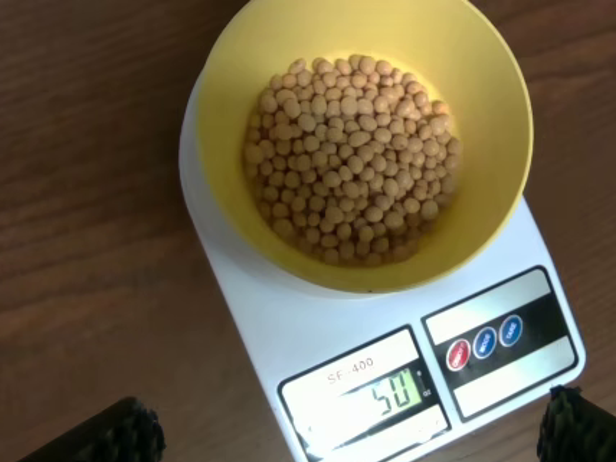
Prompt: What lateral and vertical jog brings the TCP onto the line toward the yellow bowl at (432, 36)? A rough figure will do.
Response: Needs 0.03m right and 0.07m up to point at the yellow bowl.

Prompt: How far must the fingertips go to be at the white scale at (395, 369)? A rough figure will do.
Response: My estimate: 0.13m.

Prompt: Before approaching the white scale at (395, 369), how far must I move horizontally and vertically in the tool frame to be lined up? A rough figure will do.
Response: To line the gripper up with the white scale at (395, 369) in its own frame, it should move 0.02m right and 0.07m down.

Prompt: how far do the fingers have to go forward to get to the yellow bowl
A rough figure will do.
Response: Something like 0.14m.

